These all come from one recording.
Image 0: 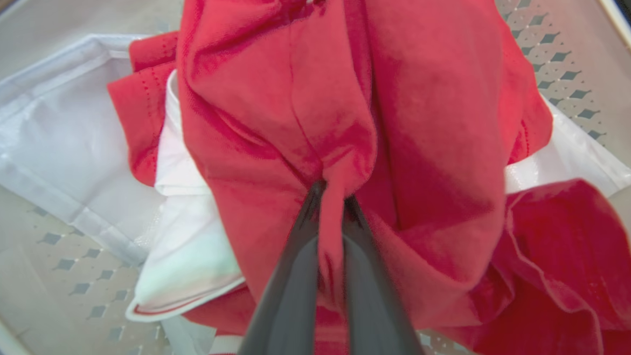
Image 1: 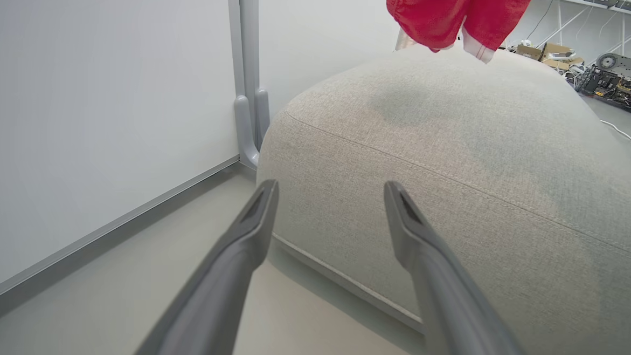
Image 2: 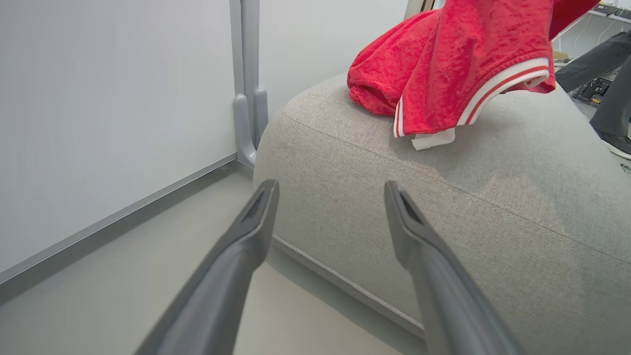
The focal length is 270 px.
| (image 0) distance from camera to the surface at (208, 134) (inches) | 4.0 |
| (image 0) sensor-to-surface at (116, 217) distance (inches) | 5.5 |
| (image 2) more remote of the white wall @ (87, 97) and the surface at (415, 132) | white wall @ (87, 97) |
